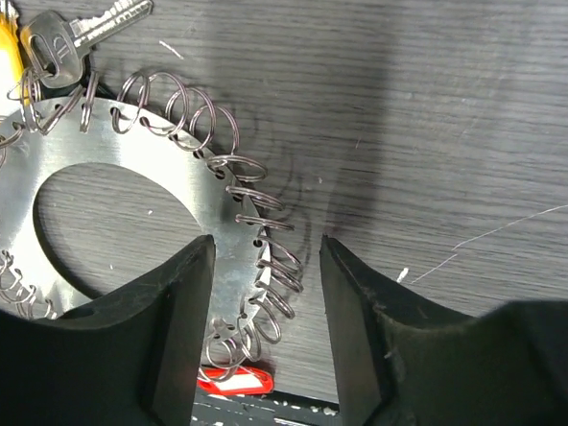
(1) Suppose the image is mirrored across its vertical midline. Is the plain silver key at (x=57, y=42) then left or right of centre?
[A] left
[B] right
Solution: [B] right
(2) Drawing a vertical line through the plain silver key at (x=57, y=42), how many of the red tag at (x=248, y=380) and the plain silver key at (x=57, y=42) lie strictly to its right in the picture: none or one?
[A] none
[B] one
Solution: [B] one
